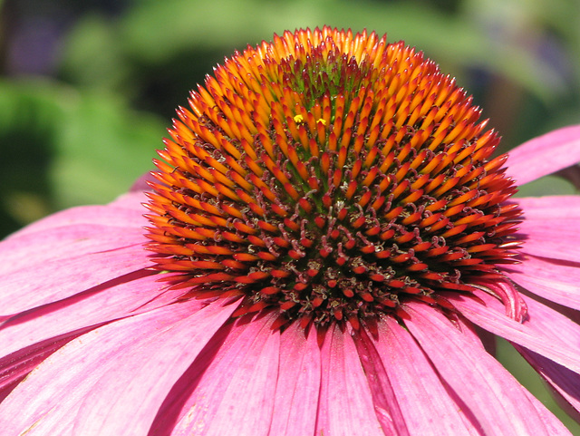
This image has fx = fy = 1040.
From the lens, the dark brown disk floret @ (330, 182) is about 9.3 centimeters away.
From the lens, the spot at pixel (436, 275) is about 9.1 centimeters away.
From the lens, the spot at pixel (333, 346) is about 8.9 centimeters away.
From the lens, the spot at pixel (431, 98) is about 9.8 centimeters away.
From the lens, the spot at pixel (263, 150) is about 9.5 centimeters away.
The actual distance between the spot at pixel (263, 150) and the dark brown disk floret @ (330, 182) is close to 0.7 centimeters.
